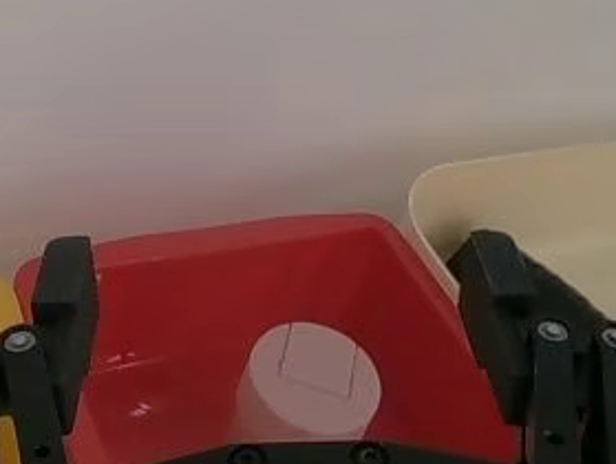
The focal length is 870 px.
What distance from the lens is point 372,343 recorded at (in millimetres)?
454

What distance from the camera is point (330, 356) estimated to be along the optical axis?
0.333 metres

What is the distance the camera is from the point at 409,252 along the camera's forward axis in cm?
43.4

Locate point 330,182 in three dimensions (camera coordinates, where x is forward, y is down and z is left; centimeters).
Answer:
(46.2, -2.7, -1.2)

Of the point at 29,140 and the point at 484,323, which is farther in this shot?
the point at 29,140

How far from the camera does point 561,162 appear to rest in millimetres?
544

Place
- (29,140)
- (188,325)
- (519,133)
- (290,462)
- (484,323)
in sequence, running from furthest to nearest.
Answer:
(519,133), (188,325), (29,140), (484,323), (290,462)

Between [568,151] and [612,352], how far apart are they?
1.363 feet

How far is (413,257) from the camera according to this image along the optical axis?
43.1 centimetres

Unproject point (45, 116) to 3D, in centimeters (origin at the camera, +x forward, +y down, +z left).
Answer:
(33.5, -4.6, 10.3)

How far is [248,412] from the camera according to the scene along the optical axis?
0.320 metres

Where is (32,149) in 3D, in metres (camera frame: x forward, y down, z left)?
(0.341, -0.033, 0.110)

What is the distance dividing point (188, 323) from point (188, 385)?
0.092ft

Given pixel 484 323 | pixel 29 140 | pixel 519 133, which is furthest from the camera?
pixel 519 133

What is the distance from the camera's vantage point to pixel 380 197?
0.495 meters

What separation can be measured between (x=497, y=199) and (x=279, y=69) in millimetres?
188

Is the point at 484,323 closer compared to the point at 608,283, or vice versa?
the point at 484,323

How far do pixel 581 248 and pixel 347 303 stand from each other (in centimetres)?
21.1

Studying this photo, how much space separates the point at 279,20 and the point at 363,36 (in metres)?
0.052

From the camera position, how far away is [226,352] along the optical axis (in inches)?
16.72

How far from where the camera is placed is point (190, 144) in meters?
0.389

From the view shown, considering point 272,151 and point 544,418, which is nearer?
point 544,418

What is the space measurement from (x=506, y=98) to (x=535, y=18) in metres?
0.053
